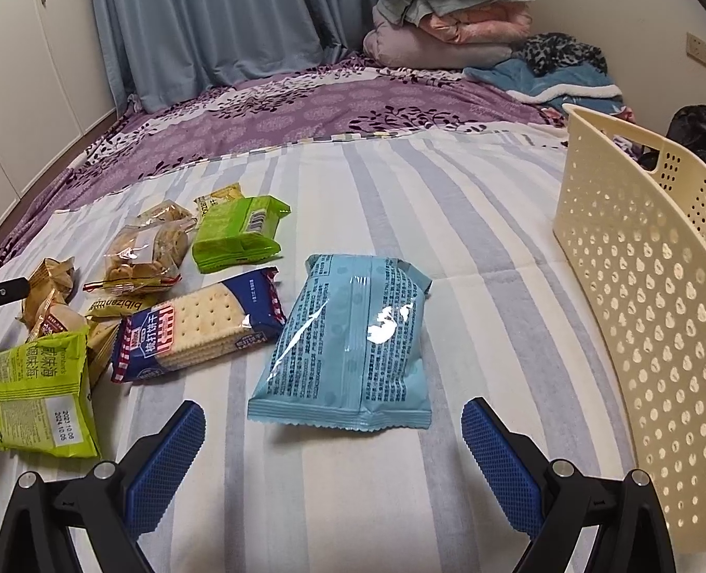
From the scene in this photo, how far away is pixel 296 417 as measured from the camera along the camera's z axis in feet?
0.419

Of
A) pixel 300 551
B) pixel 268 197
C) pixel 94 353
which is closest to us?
pixel 300 551

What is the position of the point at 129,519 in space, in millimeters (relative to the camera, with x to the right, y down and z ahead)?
(-53, 55, 46)

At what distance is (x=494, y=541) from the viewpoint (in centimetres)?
9.6

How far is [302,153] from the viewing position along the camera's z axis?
0.404m

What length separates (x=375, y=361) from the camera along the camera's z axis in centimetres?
13.9

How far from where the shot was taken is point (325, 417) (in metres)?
0.131

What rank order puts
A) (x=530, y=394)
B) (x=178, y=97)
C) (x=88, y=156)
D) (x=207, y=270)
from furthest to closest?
(x=178, y=97)
(x=88, y=156)
(x=207, y=270)
(x=530, y=394)

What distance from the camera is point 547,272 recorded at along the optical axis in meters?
0.197

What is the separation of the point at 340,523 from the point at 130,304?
8.22 inches

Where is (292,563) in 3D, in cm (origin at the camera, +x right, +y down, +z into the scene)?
(-2.4, 12.0, 9.8)

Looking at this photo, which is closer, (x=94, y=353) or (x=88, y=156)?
(x=94, y=353)

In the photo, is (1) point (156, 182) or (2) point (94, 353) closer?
(2) point (94, 353)

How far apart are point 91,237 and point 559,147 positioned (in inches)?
36.05

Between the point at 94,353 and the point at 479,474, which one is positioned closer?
the point at 479,474

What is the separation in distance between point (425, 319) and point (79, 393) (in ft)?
0.693

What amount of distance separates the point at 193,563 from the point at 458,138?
676 millimetres

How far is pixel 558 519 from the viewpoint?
4.4 centimetres

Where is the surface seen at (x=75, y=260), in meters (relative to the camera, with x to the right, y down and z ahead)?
(-0.351, -0.042, 0.293)

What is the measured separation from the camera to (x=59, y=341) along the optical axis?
0.420 ft

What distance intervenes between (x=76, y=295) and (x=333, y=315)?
292 millimetres

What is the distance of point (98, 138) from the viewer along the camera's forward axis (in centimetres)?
89.3

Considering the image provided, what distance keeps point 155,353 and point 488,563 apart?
206 mm
